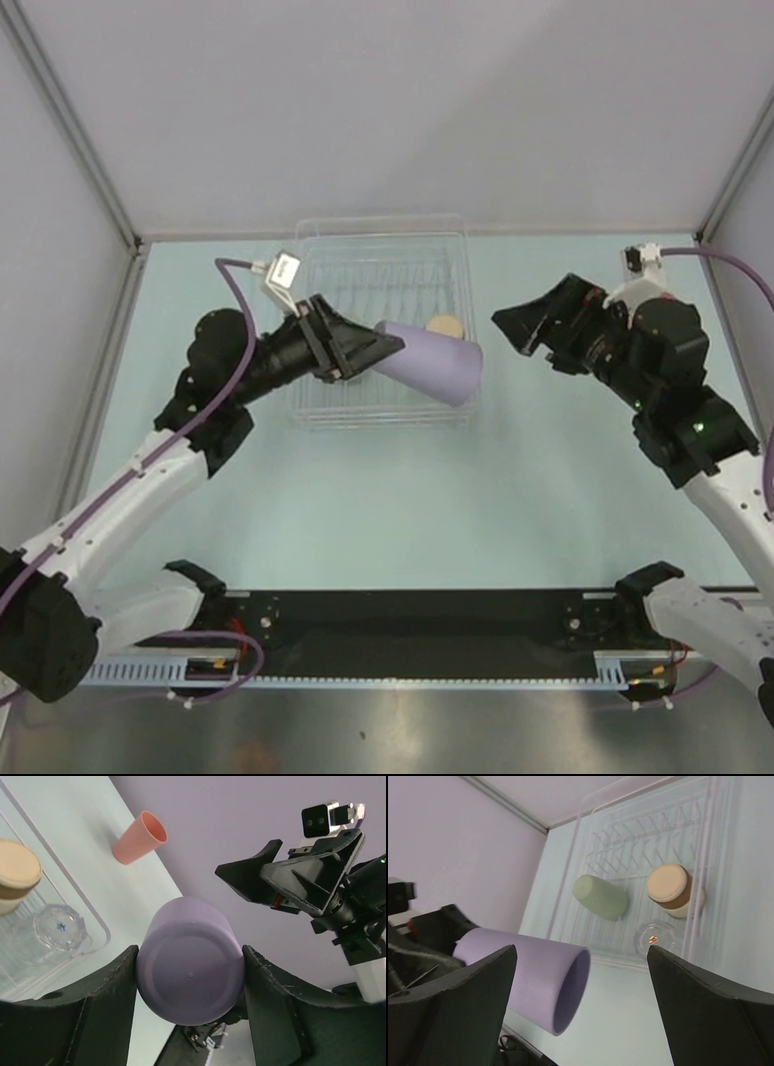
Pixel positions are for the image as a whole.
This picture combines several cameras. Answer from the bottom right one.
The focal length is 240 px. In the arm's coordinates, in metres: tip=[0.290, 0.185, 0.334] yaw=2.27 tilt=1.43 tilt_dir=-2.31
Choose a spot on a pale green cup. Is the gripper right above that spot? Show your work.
Pale green cup: pixel (600, 897)
Spot straight below the gripper: (728, 1004)
Error right in the picture: about -0.141 m
Error up in the picture: about 0.201 m
Picture right, in the arm's axes = (cos(yaw), sin(yaw)) = (cos(2.27), sin(2.27)) = (-0.644, 0.765)
Picture up, in the arm's axes = (-sin(yaw), cos(yaw)) = (-0.765, -0.644)
Move = error right * picture right + error up * picture up = -0.141 * (-0.644, 0.765) + 0.201 * (-0.765, -0.644) = (-0.063, -0.237) m
Goal = tip + move = (0.290, 0.185) + (-0.063, -0.237) = (0.227, -0.052) m
Distance to move = sqrt((-0.063)^2 + (-0.237)^2) = 0.245 m
Lined up (within 0.02 m)? 0.245 >= 0.02, so no
